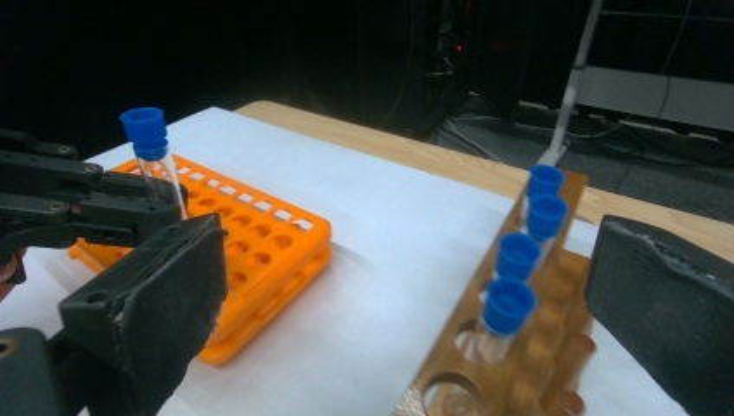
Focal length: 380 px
<question>An arrow drawn on the photo from the test tube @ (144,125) to the blue cap @ (511,299) points which way horizontally, right or left?
A) right B) left</question>
<answer>A)</answer>
<question>With x increasing to the right across the image, is the x-coordinate of the blue cap @ (511,299) greater than that of the test tube?
A) yes B) no</question>
<answer>A)</answer>
<question>If a scanner read this picture from top to bottom, which of the test tube or the blue cap @ (511,299) would get scanned last?
A) the test tube B) the blue cap</question>
<answer>B)</answer>
